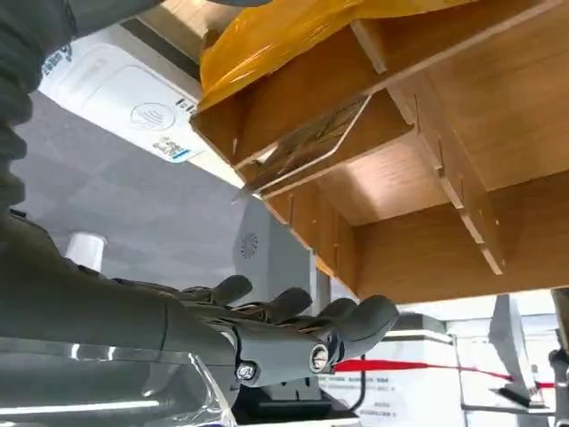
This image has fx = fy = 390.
Checking the spot at pixel (x=66, y=197) against the spot at pixel (x=418, y=329), the farther from the camera turns out to be the spot at pixel (x=418, y=329).
From the spot at pixel (x=206, y=201) to the spot at pixel (x=460, y=67) it is 7 feet.
The spot at pixel (x=418, y=329) lies at a distance from the spot at pixel (x=249, y=226) of about 14 feet.
The spot at pixel (x=249, y=226) is at a depth of 4 feet.
